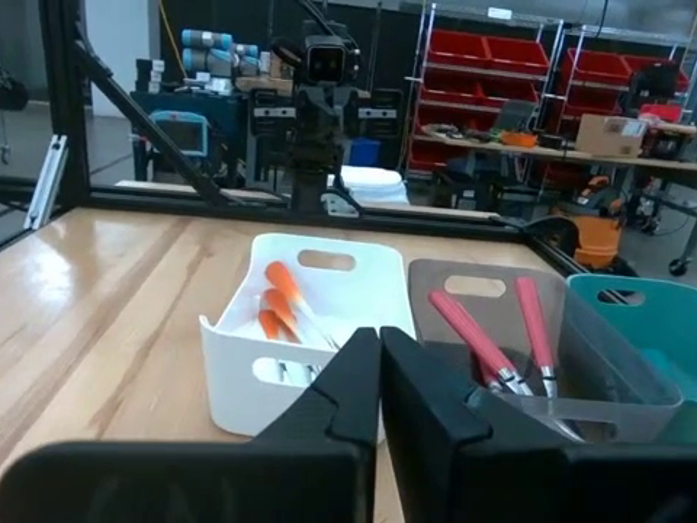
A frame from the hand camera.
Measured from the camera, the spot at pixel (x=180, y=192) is 76 centimeters away.
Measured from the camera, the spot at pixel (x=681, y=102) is 382 centimeters away.
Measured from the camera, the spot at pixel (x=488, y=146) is 298 centimeters away.
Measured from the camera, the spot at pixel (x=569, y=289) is 41 centimeters away.
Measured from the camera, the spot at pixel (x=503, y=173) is 334 centimeters away.
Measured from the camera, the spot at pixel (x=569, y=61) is 397 centimeters away.
